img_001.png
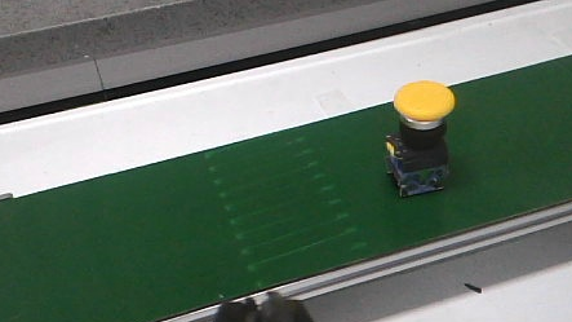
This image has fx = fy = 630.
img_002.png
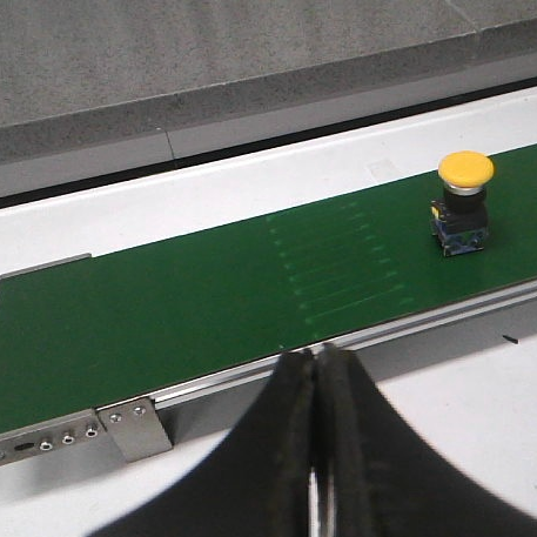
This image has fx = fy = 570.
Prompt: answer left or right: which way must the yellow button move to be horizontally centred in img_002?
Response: left

